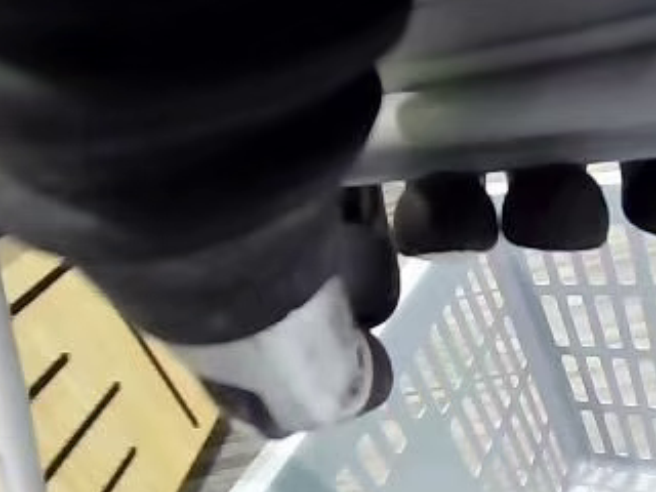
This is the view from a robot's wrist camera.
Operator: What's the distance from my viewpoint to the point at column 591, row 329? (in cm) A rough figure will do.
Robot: That's 29 centimeters.
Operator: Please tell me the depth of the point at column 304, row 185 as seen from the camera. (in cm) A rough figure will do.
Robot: 6 centimeters, roughly.
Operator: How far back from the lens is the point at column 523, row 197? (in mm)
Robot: I'd say 103 millimeters.
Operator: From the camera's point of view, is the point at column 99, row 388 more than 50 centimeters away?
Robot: Yes.
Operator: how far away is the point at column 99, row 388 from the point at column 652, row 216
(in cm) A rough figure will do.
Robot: Estimated: 99 centimeters.
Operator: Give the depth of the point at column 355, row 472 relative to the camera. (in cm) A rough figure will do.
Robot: It's roughly 21 centimeters from the lens.
